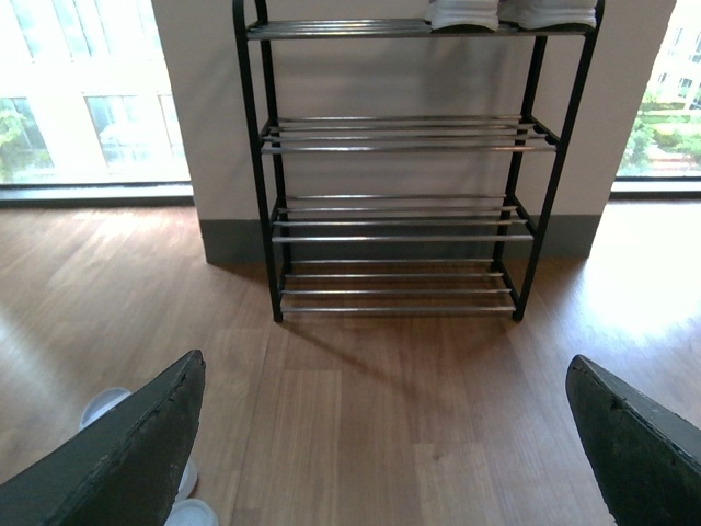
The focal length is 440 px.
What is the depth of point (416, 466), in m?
0.622
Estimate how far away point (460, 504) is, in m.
0.574
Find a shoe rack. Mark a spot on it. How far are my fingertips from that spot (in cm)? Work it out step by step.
Where the fingertips would meet: pixel (385, 366), depth ≈ 10.0 cm
Shoe rack: pixel (354, 278), depth ≈ 102.0 cm
Forward = object depth − fingertip depth = 102.0 − 10.0 = 92.0 cm
Right of the fingertips ≈ 0.0 cm
Down from the fingertips ≈ 0.2 cm
Total distance = √(forward² + right² + down²) = √(92.0² + 0.0² + 0.2²) = 92.0 cm
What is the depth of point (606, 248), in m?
1.139
